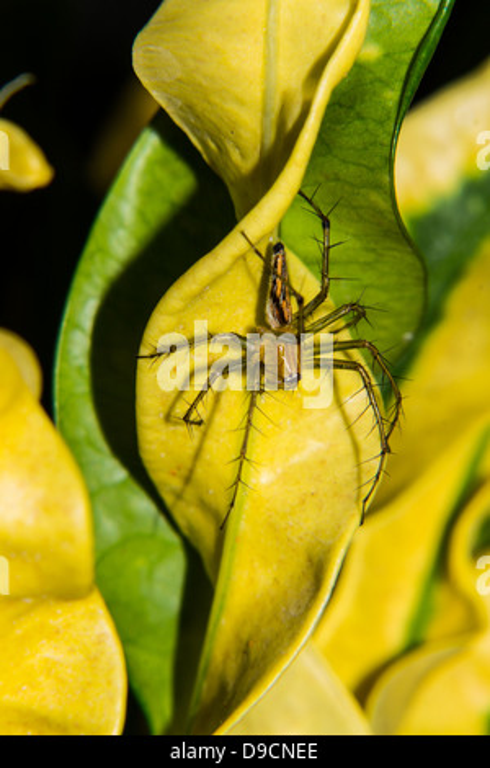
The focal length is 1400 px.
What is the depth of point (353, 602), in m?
0.11
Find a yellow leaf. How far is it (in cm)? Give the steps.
Location: (278, 499)
Edge pixels: (222, 254), (271, 678)
Size in pixels = sqrt((271 - 222)**2 + (678 - 254)**2) = 427 px
True size ~ 2.7 cm
Distance = focal length * true size / size in pixels = 1400 * 2.7 / 427 = 8.9 cm
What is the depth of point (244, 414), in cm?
9.2
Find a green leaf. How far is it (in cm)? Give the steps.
Location: (105, 376)
Edge pixels: (154, 729), (159, 116)
Size in pixels = sqrt((159 - 154)**2 + (729 - 116)**2) = 613 px
True size ~ 4.2 cm
Distance = focal length * true size / size in pixels = 1400 * 4.2 / 613 = 9.6 cm
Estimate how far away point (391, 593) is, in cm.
11.0
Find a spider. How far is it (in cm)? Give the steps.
Location: (291, 348)
Edge pixels: (301, 192), (363, 518)
Size in pixels = sqrt((363 - 301)**2 + (518 - 192)**2) = 332 px
True size ~ 2.3 cm
Distance = focal length * true size / size in pixels = 1400 * 2.3 / 332 = 9.7 cm
